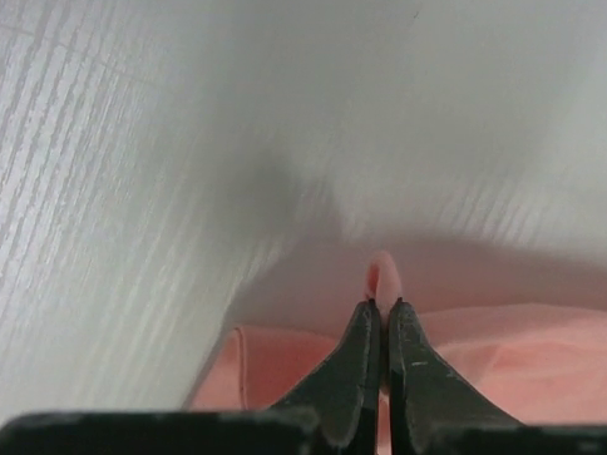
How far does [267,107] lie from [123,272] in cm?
6.3

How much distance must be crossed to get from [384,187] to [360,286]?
0.035 m

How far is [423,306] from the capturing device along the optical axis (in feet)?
0.632

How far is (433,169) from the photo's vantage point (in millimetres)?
175

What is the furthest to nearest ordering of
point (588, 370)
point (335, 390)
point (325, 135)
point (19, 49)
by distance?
point (588, 370), point (325, 135), point (19, 49), point (335, 390)

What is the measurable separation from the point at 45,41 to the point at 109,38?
0.014 meters

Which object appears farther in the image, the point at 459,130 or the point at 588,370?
the point at 588,370

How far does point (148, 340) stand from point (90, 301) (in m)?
0.020

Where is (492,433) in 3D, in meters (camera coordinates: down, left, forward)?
(0.013, -0.011, 0.031)

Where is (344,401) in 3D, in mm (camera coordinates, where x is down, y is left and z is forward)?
(26, -6, 80)

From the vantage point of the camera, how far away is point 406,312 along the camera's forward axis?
12.9cm

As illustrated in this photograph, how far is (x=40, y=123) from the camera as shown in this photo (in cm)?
14.8

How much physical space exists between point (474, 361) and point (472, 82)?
0.105 metres

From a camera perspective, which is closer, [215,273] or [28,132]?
[28,132]

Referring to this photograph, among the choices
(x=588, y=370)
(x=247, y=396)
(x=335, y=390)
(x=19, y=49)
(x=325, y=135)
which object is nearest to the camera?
(x=335, y=390)

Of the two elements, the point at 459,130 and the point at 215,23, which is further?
the point at 459,130

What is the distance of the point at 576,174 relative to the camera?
18.8 cm

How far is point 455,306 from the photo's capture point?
19.6 cm

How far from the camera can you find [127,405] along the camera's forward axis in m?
0.180

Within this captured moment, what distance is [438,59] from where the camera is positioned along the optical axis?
0.163m

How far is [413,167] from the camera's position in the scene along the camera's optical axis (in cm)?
17.3

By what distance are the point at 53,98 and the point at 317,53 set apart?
0.068 meters

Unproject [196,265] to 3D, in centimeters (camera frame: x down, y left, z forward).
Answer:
(1.1, 3.1, 17.0)
